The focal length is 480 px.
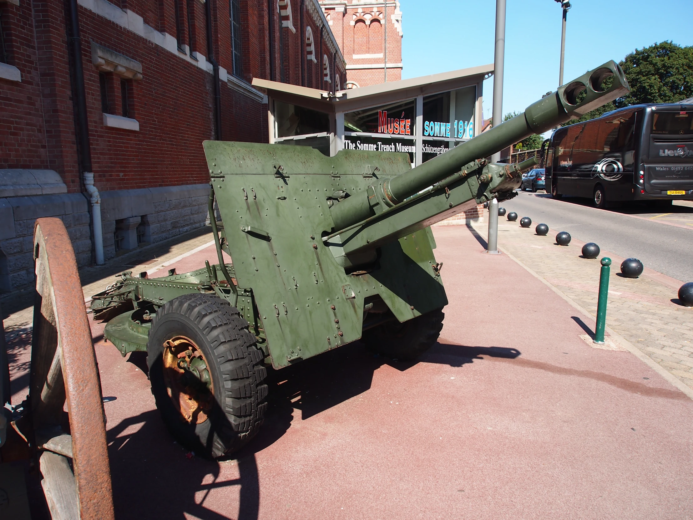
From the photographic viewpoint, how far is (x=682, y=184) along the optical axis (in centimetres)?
1606

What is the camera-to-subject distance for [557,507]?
268 cm

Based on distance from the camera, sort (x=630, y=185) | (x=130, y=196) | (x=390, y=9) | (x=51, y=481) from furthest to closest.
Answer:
(x=390, y=9) > (x=630, y=185) > (x=130, y=196) > (x=51, y=481)

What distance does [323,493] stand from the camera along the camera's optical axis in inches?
111

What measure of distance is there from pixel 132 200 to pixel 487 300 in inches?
276

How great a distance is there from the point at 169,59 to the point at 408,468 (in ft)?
36.8

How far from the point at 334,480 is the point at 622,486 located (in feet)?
5.62

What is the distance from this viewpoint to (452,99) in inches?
540

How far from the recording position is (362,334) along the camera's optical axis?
5.04 m

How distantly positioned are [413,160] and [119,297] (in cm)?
1035

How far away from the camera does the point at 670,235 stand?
12.2m

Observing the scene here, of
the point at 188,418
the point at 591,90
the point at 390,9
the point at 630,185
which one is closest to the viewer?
the point at 591,90

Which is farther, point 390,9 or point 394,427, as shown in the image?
point 390,9

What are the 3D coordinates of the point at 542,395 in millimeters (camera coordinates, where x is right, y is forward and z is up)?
(1654, 4074, -1146)

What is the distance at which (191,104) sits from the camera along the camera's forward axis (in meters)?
12.5

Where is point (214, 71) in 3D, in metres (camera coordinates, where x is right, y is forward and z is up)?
(-3.83, 14.04, 5.49)

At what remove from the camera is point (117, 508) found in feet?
8.87

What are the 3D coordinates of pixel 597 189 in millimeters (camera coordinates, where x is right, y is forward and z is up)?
(10008, 19219, 2825)

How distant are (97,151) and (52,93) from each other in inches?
49.2

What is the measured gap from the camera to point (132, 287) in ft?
14.9

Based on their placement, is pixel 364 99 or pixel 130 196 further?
pixel 364 99

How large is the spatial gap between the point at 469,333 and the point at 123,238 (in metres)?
7.21
